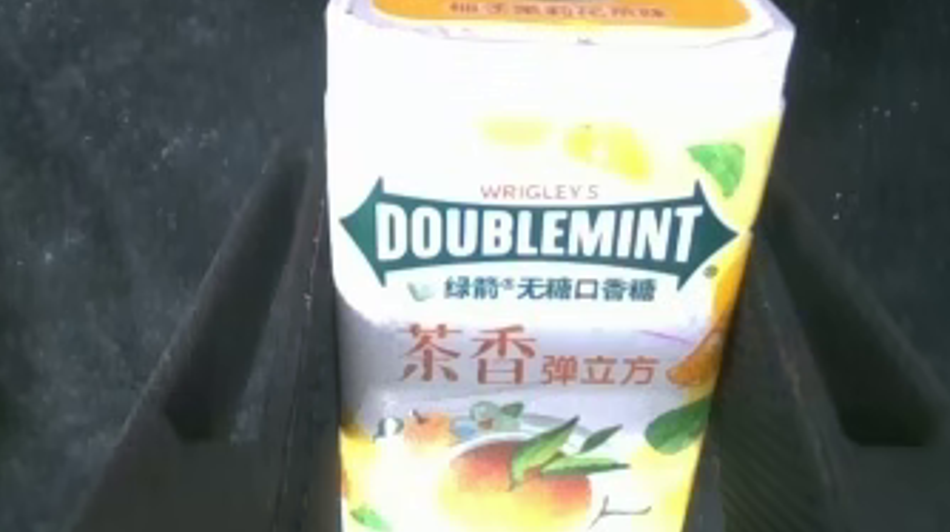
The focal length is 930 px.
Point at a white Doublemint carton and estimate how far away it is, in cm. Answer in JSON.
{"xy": [558, 52], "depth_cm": 8.1}
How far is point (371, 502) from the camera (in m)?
0.105
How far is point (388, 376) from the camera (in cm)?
9.7
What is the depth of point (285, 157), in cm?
11.0
